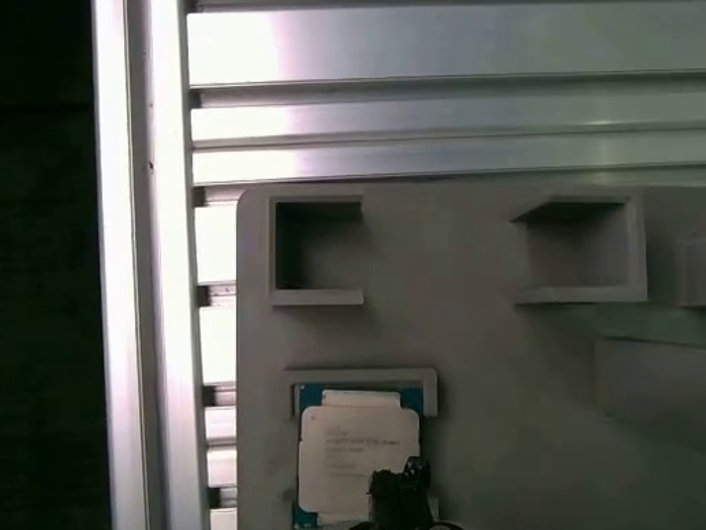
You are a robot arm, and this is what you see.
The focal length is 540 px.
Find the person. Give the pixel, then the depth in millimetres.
Not found

Between the cpu at pixel [354, 452] and the spot at pixel [4, 409], what's the distance? [millimetres]
1073

Estimate the real-world distance between the spot at pixel [671, 272] and the spot at pixel [479, 174]. [millimetres]
87

Find the grey tray and give the pixel.
[529, 400]

